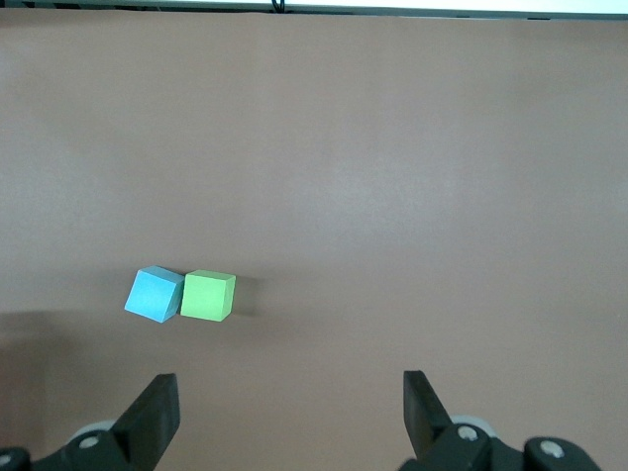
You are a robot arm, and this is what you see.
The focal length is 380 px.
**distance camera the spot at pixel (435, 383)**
615 mm

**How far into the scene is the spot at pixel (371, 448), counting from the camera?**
615 mm

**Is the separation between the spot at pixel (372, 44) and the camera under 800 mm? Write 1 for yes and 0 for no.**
1

